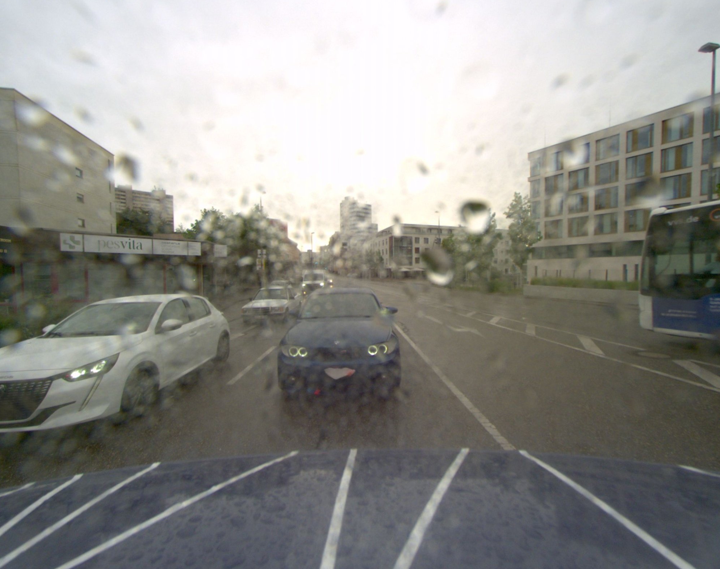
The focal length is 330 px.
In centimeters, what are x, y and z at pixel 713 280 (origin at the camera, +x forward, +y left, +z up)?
(639, -672, 7)

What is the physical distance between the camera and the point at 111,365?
3.64 metres

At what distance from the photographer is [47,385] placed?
10.7ft

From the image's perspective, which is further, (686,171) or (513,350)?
(686,171)

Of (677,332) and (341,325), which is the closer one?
(341,325)

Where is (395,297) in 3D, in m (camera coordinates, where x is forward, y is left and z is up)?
(26.32, -2.77, -1.02)

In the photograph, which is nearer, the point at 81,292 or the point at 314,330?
the point at 314,330

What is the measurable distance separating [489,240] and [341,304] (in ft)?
86.8

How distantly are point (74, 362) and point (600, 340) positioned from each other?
1033 centimetres

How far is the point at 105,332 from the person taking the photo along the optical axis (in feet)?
16.8

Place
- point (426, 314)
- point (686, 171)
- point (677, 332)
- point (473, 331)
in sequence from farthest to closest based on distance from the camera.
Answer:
1. point (686, 171)
2. point (426, 314)
3. point (473, 331)
4. point (677, 332)

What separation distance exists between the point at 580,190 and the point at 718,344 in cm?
4843

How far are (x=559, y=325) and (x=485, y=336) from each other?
3.52 metres

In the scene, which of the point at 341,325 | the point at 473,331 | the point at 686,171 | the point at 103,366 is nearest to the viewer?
the point at 103,366

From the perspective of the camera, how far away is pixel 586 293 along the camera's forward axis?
698 inches

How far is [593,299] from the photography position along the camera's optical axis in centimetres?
1734

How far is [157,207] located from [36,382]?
83427 millimetres

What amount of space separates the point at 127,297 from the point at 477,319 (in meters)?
18.0

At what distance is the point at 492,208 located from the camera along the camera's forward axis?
98.0 feet

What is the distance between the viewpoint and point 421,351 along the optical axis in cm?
762

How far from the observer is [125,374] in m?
3.72

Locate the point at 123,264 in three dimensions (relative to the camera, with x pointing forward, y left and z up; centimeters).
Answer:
(1763, 1285, 106)

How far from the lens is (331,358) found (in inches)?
169
